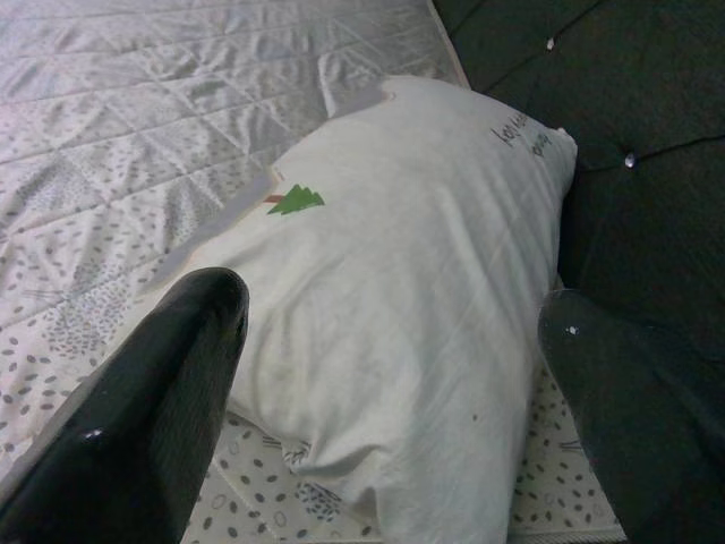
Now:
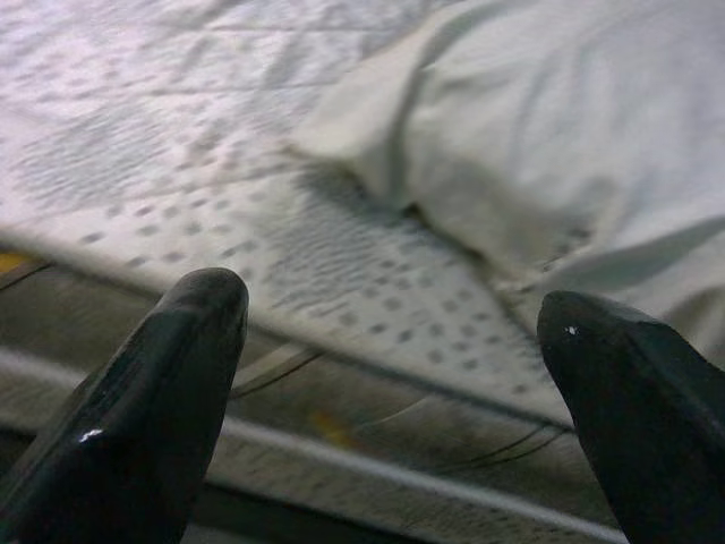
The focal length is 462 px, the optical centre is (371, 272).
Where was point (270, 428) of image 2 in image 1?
out of view
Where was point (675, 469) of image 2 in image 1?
on the gripper
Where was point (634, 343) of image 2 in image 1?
on the gripper
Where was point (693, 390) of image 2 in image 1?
on the gripper
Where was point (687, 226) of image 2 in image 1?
[354, 454]
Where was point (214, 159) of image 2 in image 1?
[30, 402]
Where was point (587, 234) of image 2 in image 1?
[305, 452]
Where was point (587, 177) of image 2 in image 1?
[296, 416]
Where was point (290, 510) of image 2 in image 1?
out of view
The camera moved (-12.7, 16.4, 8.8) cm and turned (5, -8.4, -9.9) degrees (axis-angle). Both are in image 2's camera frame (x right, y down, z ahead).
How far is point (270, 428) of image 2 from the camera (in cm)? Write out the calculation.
In image 1: out of view, so can't triangulate
Depth ~ 25.6 cm
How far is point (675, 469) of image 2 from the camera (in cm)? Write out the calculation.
In image 1: it moves with the camera, so can't triangulate
Depth ~ 6.3 cm
